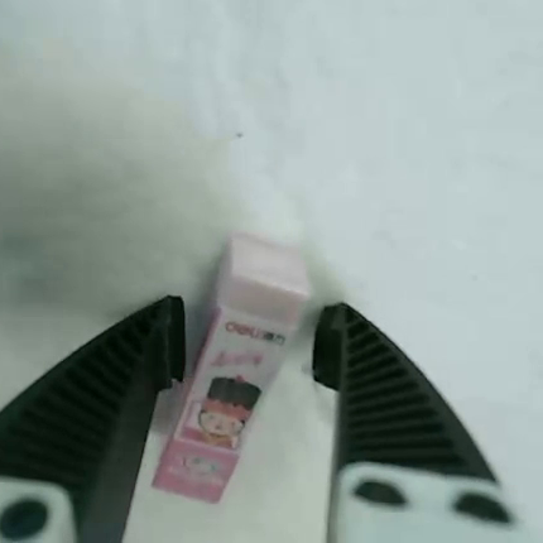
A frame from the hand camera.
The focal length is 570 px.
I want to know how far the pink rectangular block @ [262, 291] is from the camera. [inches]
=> 4.7 inches
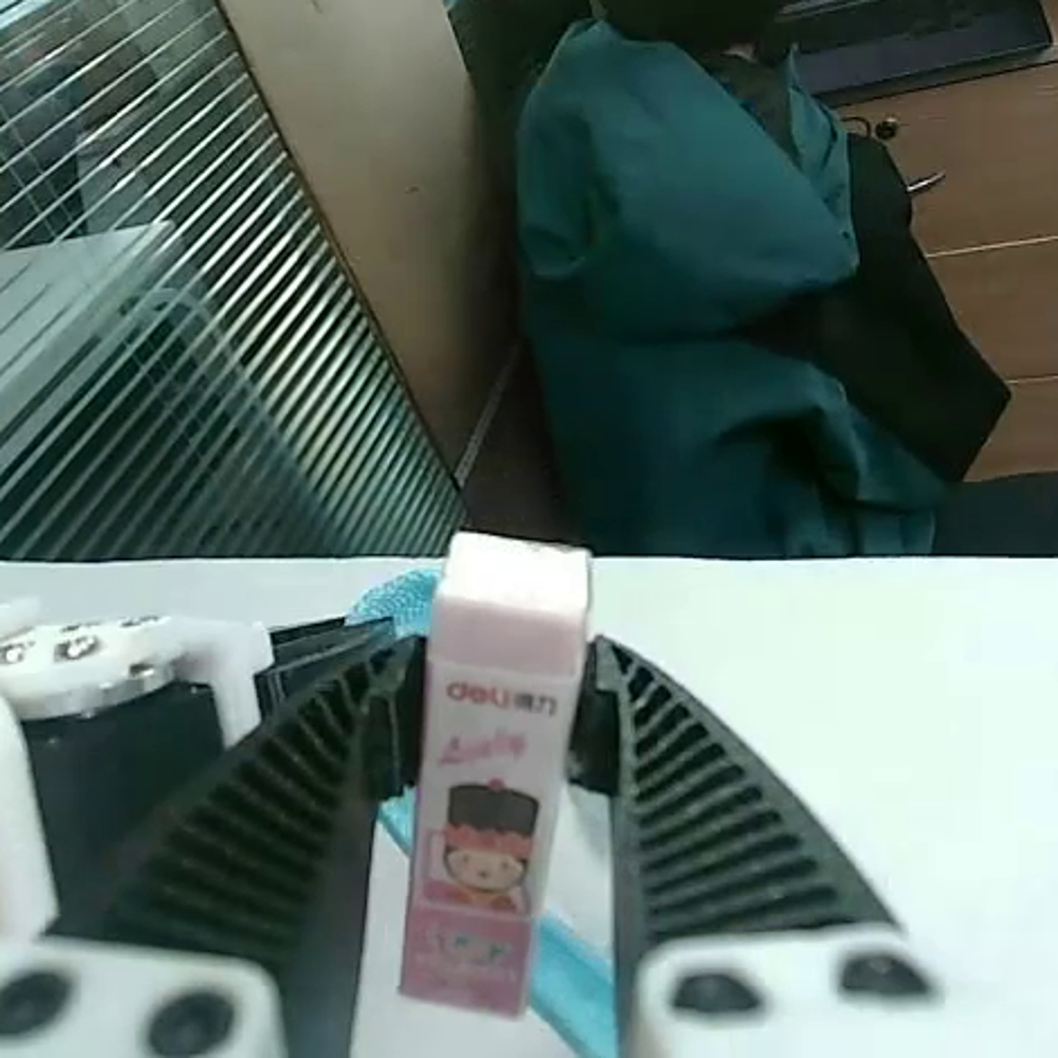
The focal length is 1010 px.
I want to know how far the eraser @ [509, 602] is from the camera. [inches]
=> 4.8 inches
